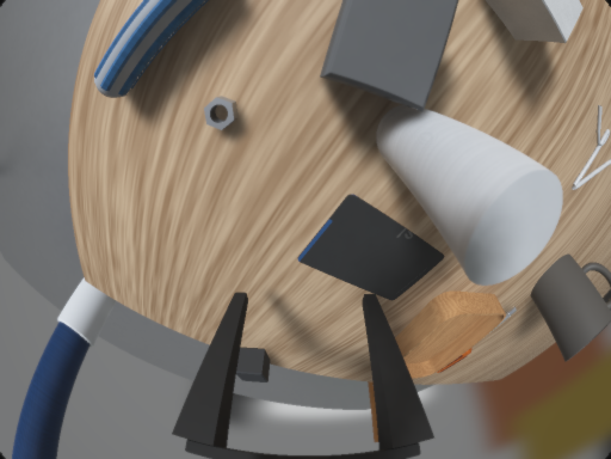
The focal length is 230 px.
the nut @ (213, 112) distance to camera: 88 millimetres
closest to lens, the tray @ (449, 334) or the cylinder @ (473, 190): the cylinder
depth at the card @ (370, 250): 136 millimetres
the surface at (306, 85) vs the block @ (390, 47) closest: the block @ (390, 47)
